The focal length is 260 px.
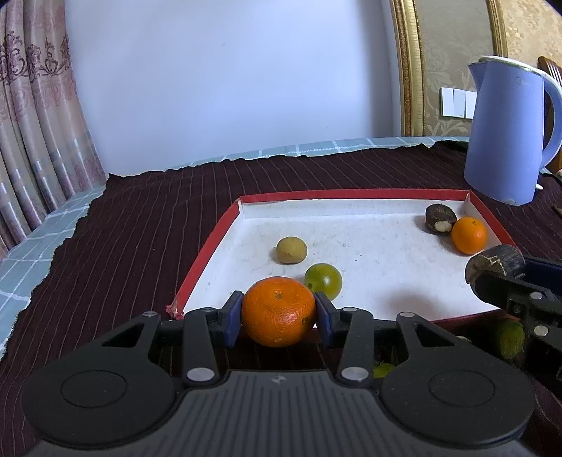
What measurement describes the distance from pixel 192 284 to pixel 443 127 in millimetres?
810

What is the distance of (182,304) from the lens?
20.7 cm

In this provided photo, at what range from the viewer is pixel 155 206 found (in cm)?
44.3

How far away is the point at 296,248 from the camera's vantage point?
10.16 inches

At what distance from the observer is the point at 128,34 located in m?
0.638

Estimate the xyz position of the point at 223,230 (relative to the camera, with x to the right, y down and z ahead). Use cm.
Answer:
(-6.3, -0.4, 29.6)

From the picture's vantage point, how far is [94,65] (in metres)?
0.699

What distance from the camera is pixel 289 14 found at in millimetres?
598

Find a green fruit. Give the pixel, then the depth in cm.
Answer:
(323, 280), 20.9 cm

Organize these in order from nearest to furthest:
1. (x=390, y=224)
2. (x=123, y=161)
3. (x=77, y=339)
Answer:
(x=77, y=339) → (x=390, y=224) → (x=123, y=161)

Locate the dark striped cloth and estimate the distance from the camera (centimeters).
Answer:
[141, 225], 39.4 centimeters

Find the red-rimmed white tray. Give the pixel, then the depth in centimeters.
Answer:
(211,243), 27.1 centimeters

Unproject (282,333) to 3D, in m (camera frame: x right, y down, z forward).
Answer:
(0.002, 0.048, 0.122)

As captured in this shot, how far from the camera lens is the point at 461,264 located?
225 millimetres

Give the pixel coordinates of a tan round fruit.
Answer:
[291,250]

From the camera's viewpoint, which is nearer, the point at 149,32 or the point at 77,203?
the point at 77,203

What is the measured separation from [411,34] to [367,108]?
304 mm

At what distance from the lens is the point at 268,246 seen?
0.299 m

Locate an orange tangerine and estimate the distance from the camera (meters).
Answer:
(278,310), 0.125 meters

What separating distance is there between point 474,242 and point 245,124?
0.791 metres

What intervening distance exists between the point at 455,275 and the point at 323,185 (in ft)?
0.832

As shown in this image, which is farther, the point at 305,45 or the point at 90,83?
the point at 90,83
